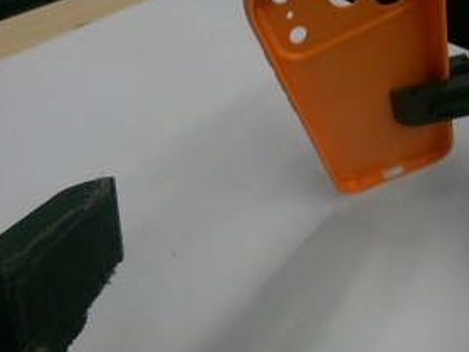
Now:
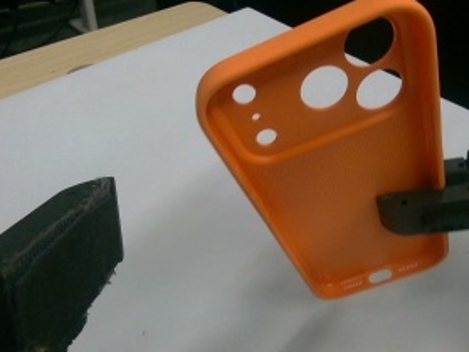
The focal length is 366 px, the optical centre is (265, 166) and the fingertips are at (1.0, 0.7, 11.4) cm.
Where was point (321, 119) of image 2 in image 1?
[343, 16]
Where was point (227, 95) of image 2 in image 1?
out of view
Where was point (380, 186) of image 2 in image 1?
[393, 80]
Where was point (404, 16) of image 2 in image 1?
out of view
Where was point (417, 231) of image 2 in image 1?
[425, 121]
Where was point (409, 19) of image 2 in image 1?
out of view
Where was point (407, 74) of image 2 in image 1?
out of view
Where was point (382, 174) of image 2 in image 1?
[395, 68]
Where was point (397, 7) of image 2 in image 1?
out of view
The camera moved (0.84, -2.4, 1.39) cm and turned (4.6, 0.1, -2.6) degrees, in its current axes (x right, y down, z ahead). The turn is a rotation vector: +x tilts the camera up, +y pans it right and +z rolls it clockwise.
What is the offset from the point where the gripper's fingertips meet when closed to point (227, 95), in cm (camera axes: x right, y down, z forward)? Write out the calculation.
Match in image 1: out of view, so can't triangulate
Depth ≈ 11.9 cm
Right of the camera = (x − centre x) × depth ÷ focal length = (227 − 265) × 11.9 ÷ 366 = -1.2 cm
Down from the camera = (y − centre y) × depth ÷ focal length = (95 − 166) × 11.9 ÷ 366 = -2.3 cm
Offset = (right, down, depth) − fingertips = (-1.2, -2.3, 11.9) − (1.0, 0.7, 11.4) = (-2.2, -3.0, 0.5) cm
Between the fingers? no
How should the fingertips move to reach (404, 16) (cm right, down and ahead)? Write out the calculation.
Match in image 1: out of view, so can't triangulate
Depth ≈ 10.8 cm
Right of the camera = (x − centre x) × depth ÷ focal length = (404 − 265) × 10.8 ÷ 366 = 4.1 cm
Down from the camera = (y − centre y) × depth ÷ focal length = (16 − 166) × 10.8 ÷ 366 = -4.4 cm
Offset = (right, down, depth) − fingertips = (4.1, -4.4, 10.8) − (1.0, 0.7, 11.4) = (3.1, -5.1, -0.6) cm
Between the fingers? no
